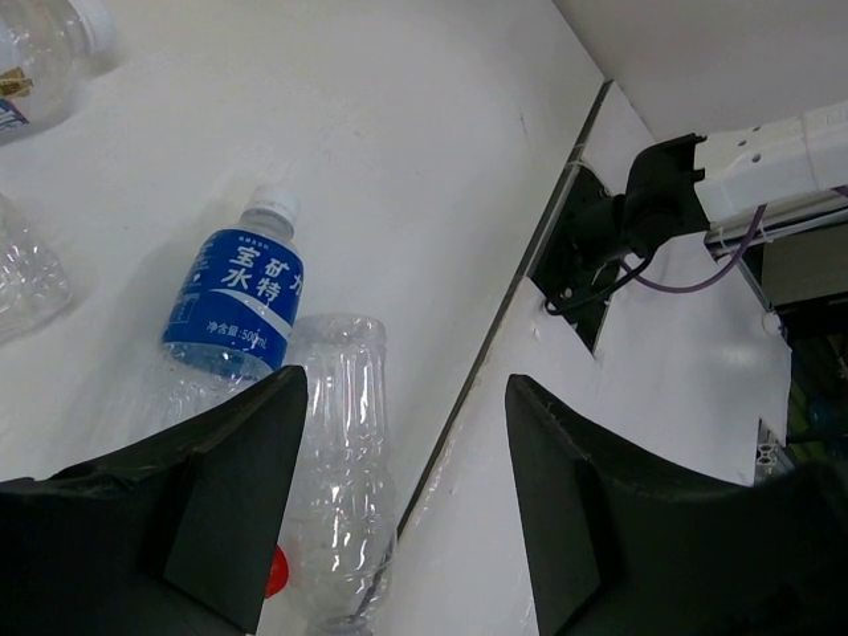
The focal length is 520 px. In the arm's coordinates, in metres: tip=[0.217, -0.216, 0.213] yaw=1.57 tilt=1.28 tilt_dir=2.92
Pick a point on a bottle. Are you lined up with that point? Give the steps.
Bottle: at (45, 33)
Going straight down, the gripper lands at: (208, 438)
Gap right in the image ≈ -0.118 m
Gap up in the image ≈ 0.178 m
Image right, in the arm's axes = (cos(yaw), sin(yaw)) = (cos(1.57), sin(1.57)) = (0.001, 1.000)
Image up, in the arm's axes = (-sin(yaw), cos(yaw)) = (-1.000, 0.001)
Move = gap right × image right + gap up × image up = -0.118 × (0.001, 1.000) + 0.178 × (-1.000, 0.001) = (-0.178, -0.118) m
Target = tip + move = (0.217, -0.216) + (-0.178, -0.118) = (0.039, -0.334) m
Distance to move = √((-0.178)² + (-0.118)²) = 0.214 m
Lined up (within 0.02 m)? 0.214 ≥ 0.02, so no
